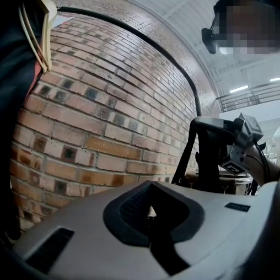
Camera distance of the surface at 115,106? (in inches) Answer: Close to 14.0 inches.
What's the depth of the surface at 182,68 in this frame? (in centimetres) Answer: Maybe 30.3 centimetres.
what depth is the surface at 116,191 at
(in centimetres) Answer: About 8.2 centimetres.
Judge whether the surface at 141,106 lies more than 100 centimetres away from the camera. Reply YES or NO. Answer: NO
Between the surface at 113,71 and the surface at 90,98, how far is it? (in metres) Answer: About 0.200 metres, straight-line.
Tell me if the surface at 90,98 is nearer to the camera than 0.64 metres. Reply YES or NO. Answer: YES
